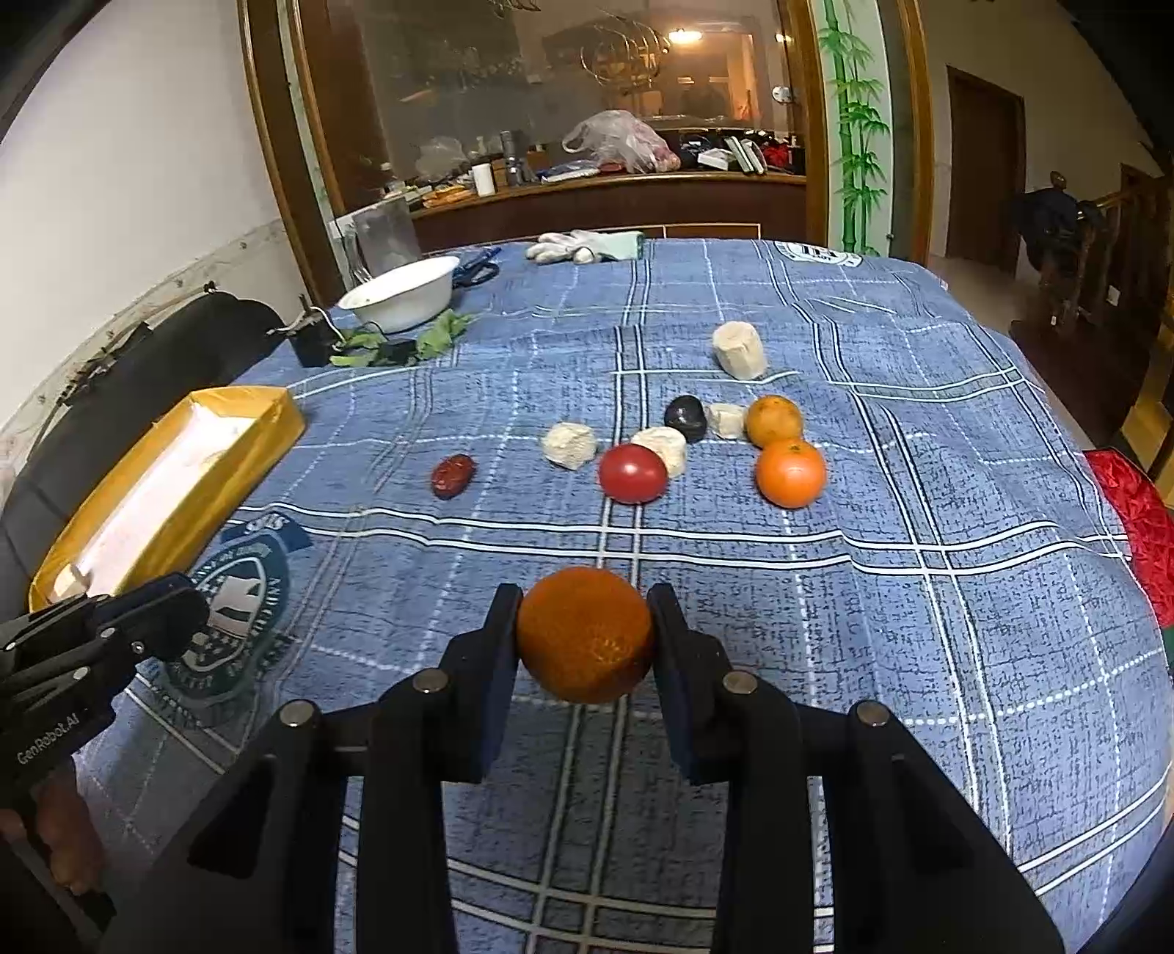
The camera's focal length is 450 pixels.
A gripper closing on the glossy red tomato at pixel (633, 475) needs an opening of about 3.2 cm.
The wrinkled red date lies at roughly 24.3 cm from the camera.
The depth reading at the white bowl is 41.4 cm.
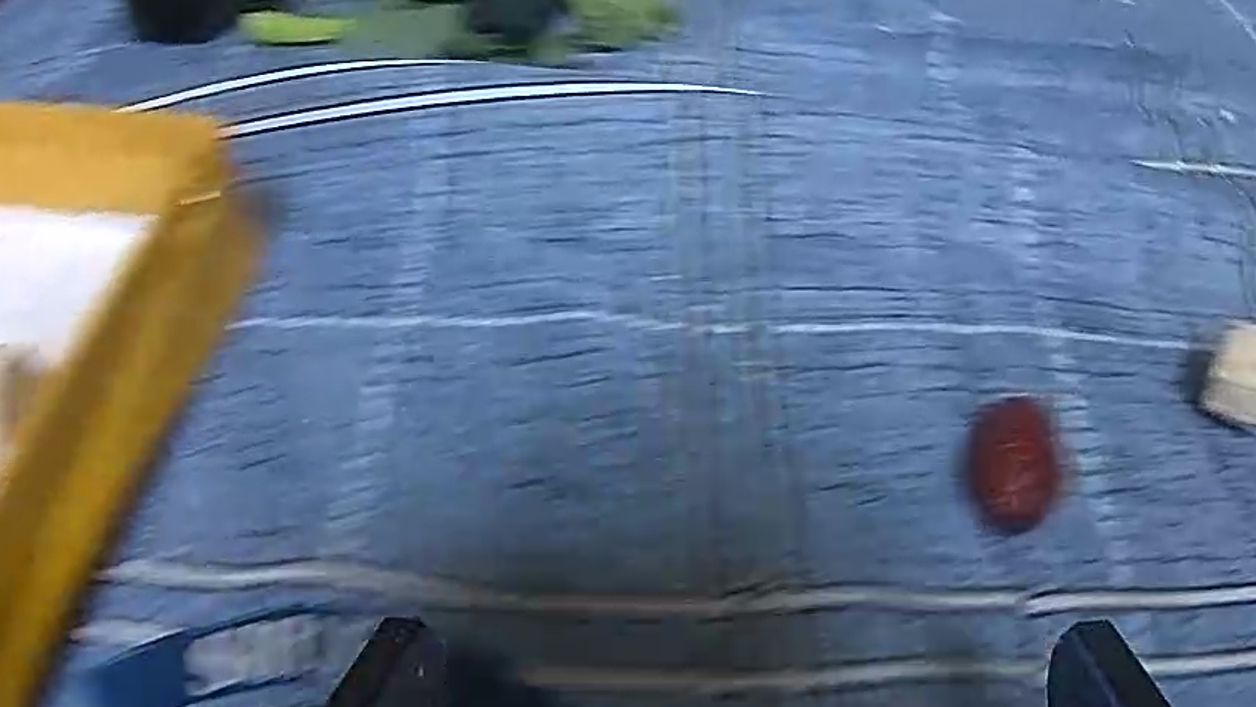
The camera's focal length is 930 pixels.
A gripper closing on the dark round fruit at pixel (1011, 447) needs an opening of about 1.9 cm.
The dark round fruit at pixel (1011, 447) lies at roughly 17.6 cm from the camera.
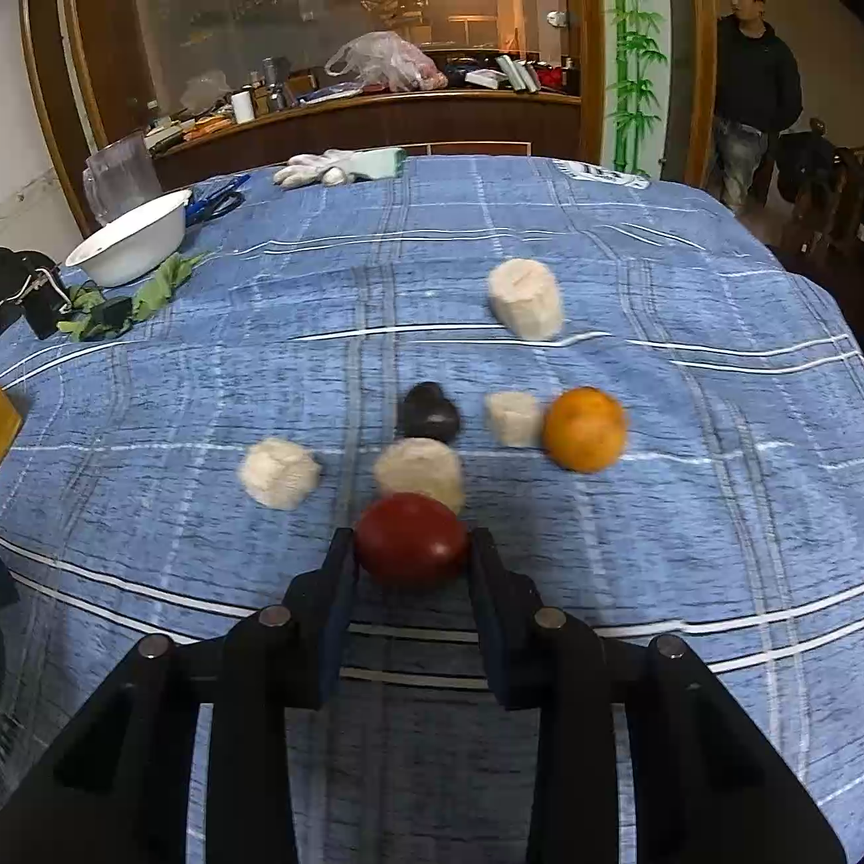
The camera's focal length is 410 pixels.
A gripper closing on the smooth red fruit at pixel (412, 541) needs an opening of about 3.0 cm.
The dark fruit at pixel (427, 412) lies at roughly 15.0 cm from the camera.
